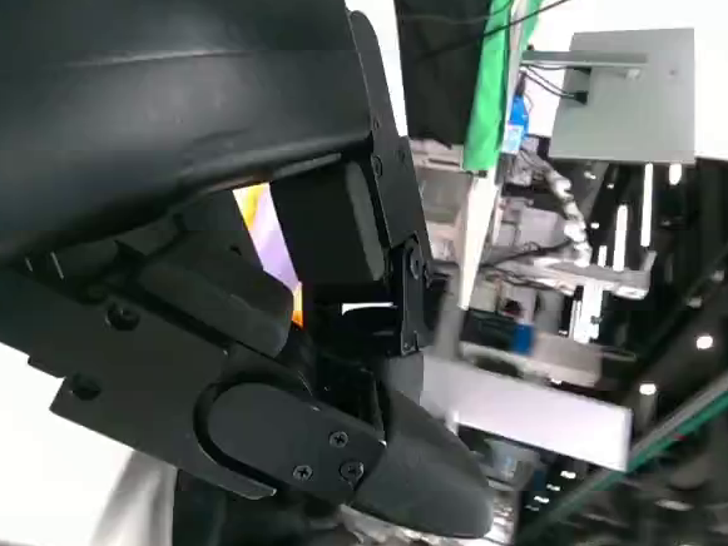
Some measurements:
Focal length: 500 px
The distance from the camera to the spot at <693, 336> exceeds that to the spot at <510, 134> by 3.00 meters.
Along the camera's viewing axis, the spot at <615, 152> is 1.34 meters out.
When the spot at <36, 406> and the spot at <707, 228> are compared by distance to the camera, the closer is the spot at <36, 406>.
